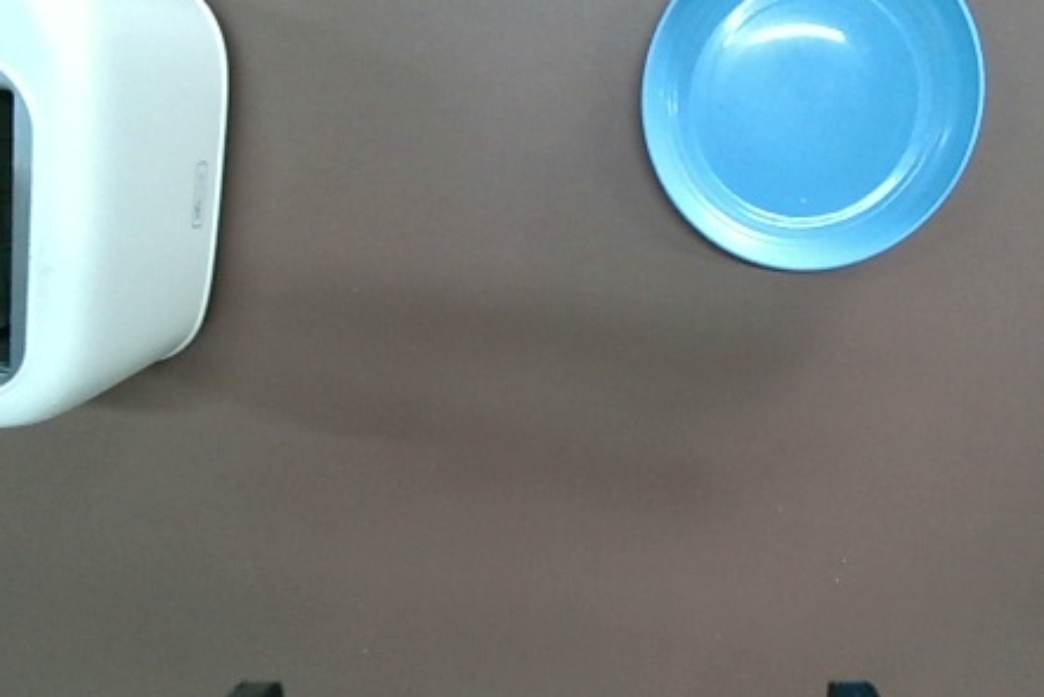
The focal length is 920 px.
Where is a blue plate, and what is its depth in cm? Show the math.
Position in the image: (811, 90)
Edges: (643, 92), (983, 92)
Apparent span = 983 − 643 = 340 px
True span ≈ 19.8 cm
Depth = focal length × true span ÷ apparent span = 920 × 19.8 ÷ 340 = 53.6 cm
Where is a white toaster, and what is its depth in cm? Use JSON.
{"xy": [60, 67], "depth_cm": 38.6}
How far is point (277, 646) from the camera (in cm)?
64.9
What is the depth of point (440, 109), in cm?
55.1
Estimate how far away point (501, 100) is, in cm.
55.1
